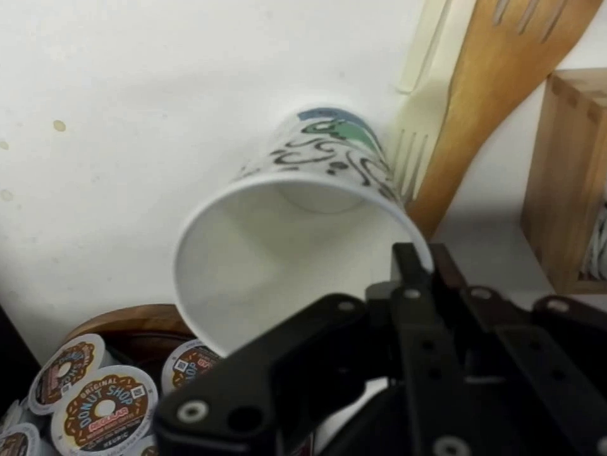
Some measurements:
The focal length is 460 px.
[request] From the camera's point of view, which is nearer: the point at (64, 334) or the point at (473, 136)?
[reply] The point at (473, 136) is in front.
[request] How far is the point at (377, 406) from me, looking through this camera? Roughly is fine.
[reply] Roughly 3 inches.
[request] Find the distance between the point at (542, 112) and the camera. Roughly is fine.
[reply] I'd say 9 inches.
[request] Based on this photo, what's the distance between the point at (377, 406) and the point at (64, 334)? Roughly is fine.
[reply] Around 12 inches.
[request] What's the depth to the point at (546, 301)? Roughly is fine.
[reply] Somewhere near 5 inches.
[request] Let me know the depth of the point at (583, 237). Roughly is fine.
[reply] Around 7 inches.
[request] How far into the scene is the point at (472, 93), counting from the camera? Roughly is fine.
[reply] Looks like 9 inches.
[request] Give an estimate of the distance between the point at (583, 237) and the point at (542, 112). Roughly is fine.
[reply] Estimated: 3 inches.
